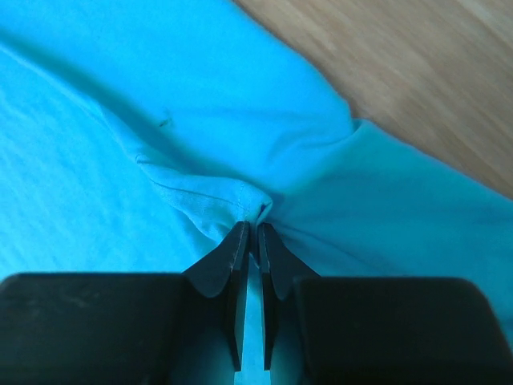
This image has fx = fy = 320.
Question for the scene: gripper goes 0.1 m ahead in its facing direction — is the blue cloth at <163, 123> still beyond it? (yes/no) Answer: No.
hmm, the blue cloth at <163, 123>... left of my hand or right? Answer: left
